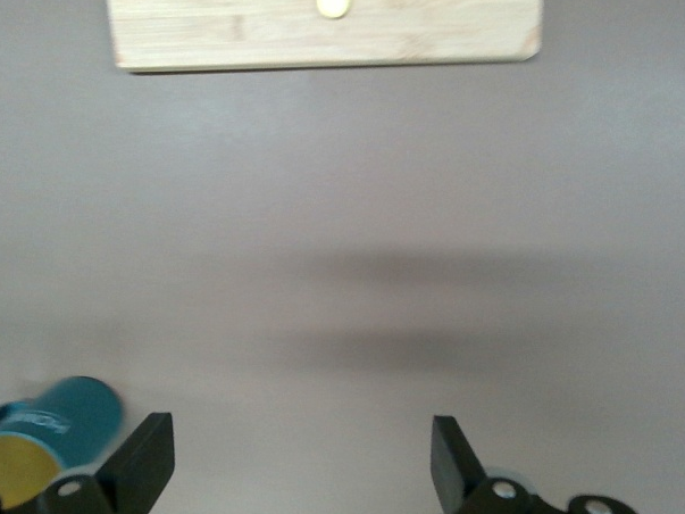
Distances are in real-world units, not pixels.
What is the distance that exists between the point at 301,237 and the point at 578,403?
0.311 meters

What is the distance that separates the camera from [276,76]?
36.2cm

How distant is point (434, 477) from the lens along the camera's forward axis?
0.473ft

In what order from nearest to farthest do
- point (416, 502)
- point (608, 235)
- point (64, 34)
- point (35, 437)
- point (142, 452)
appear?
point (142, 452)
point (35, 437)
point (64, 34)
point (608, 235)
point (416, 502)

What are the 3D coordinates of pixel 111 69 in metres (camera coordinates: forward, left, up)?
(0.359, 0.190, 0.154)

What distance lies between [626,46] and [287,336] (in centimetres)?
37.5

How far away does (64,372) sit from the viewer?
16.12 inches

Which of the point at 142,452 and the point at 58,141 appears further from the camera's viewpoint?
the point at 58,141

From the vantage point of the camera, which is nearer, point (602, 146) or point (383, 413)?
point (602, 146)

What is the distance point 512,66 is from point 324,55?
0.508ft

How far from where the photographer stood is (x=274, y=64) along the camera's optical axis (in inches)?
13.88

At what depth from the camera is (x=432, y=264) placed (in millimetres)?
393

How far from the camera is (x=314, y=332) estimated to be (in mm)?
405

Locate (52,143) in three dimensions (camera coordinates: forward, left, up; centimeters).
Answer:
(36.9, 24.7, 9.6)

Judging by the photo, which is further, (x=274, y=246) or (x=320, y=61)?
(x=274, y=246)

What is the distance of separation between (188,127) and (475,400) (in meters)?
0.361

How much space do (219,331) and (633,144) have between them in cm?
39.8

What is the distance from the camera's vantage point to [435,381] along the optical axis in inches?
16.36

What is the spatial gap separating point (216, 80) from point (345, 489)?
0.402 metres

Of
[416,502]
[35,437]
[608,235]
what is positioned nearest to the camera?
[35,437]

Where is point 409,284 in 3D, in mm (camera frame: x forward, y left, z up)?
(397, -60, -25)

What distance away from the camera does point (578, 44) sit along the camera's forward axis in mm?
359

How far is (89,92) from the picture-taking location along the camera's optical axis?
1.188ft
